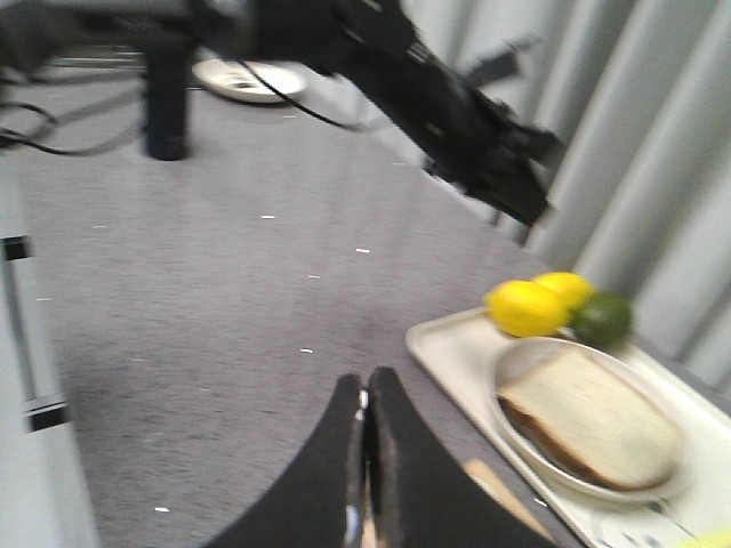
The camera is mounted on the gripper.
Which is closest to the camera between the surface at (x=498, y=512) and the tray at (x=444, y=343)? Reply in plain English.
The surface at (x=498, y=512) is closer to the camera.
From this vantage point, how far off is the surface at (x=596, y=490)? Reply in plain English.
It's about 45.6 cm away.
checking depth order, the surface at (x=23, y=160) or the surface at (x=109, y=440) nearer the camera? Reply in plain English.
The surface at (x=109, y=440), by the look of it.
